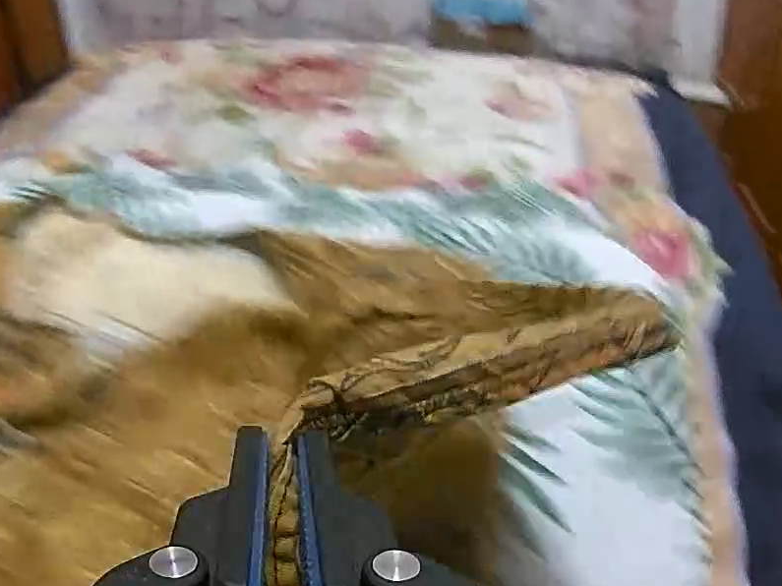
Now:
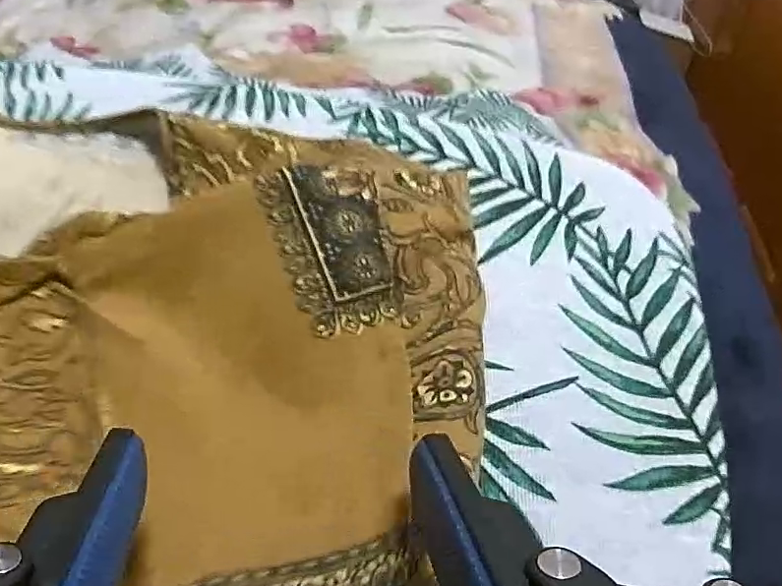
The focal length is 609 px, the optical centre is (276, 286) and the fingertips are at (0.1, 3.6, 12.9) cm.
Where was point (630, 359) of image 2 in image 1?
[636, 411]
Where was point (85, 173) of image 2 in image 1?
[209, 274]
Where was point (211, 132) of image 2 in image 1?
[306, 243]
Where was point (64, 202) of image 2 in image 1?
[196, 294]
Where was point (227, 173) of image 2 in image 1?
[319, 272]
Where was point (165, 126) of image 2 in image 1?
[264, 238]
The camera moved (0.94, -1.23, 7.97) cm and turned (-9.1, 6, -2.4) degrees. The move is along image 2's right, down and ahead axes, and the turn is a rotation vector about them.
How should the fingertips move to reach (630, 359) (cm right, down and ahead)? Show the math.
In image 1: (636, 411)
Lens distortion: too large to triangulate
Depth by eye ≈ 16.9 cm
Right of the camera ≈ 11.2 cm
Down from the camera ≈ 2.3 cm
From the fingertips = (right, down, depth) - fingertips = (11.2, 2.3, 16.9) - (0.1, 3.6, 12.9) = (11.1, -1.3, 4.0) cm
Between the fingers? no
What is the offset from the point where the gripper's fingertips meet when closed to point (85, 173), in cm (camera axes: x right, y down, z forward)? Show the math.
In image 1: (209, 274)
Lens distortion: too large to triangulate
Depth by eye ≈ 21.5 cm
Right of the camera ≈ -7.1 cm
Down from the camera ≈ -4.2 cm
From the fingertips = (right, down, depth) - fingertips = (-7.1, -4.2, 21.5) - (0.1, 3.6, 12.9) = (-7.2, -7.8, 8.6) cm
Between the fingers? no
